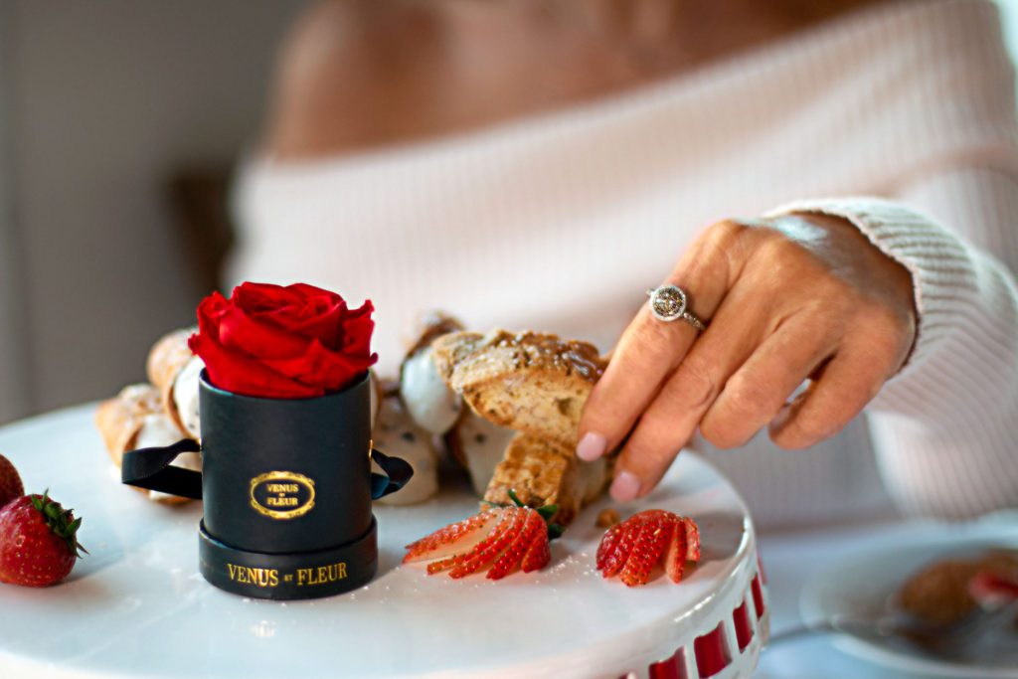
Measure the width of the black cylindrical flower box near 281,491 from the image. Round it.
7 centimetres
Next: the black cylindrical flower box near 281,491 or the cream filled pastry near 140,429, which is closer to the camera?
the black cylindrical flower box
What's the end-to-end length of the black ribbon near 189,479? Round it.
11 centimetres
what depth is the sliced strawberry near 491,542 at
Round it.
60 centimetres
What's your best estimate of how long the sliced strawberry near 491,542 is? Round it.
6 centimetres
